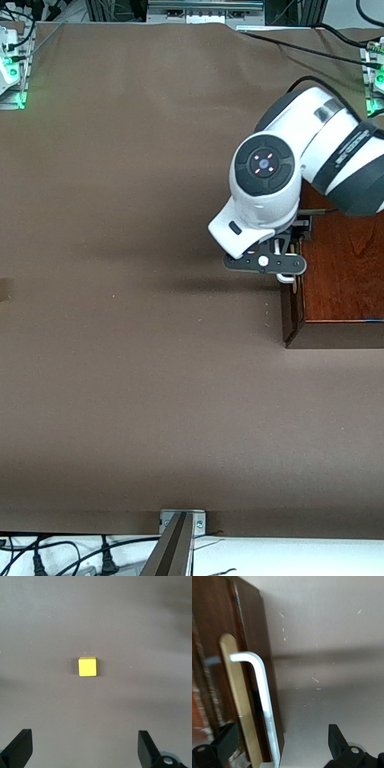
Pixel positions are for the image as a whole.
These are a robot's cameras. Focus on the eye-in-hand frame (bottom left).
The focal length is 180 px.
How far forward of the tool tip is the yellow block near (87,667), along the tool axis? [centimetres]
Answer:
around 36.0 centimetres
